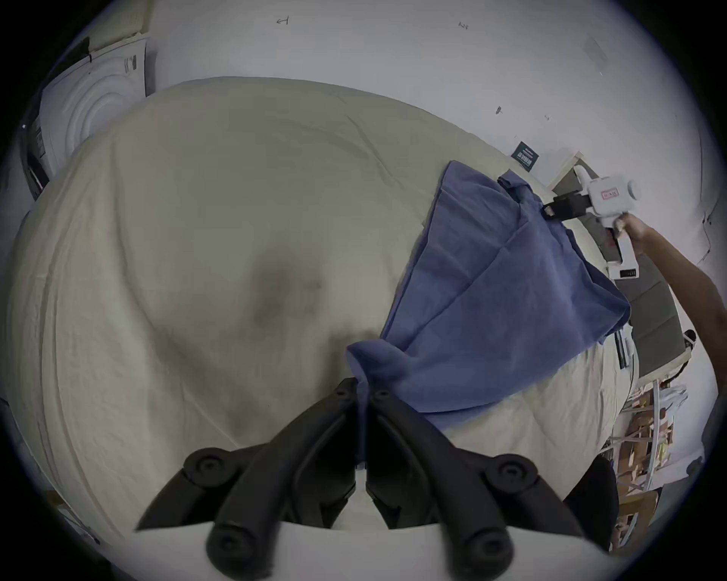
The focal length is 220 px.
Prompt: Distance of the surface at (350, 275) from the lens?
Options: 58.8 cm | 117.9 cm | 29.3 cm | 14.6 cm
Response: 14.6 cm

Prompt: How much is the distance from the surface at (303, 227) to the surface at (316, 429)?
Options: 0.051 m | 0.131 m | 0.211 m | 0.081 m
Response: 0.131 m

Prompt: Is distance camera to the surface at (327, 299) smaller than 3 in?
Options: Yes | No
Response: No

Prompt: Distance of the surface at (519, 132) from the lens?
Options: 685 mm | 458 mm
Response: 685 mm

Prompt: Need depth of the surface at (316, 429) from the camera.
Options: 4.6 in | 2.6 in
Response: 2.6 in

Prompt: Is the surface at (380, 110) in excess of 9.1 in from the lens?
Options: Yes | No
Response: Yes

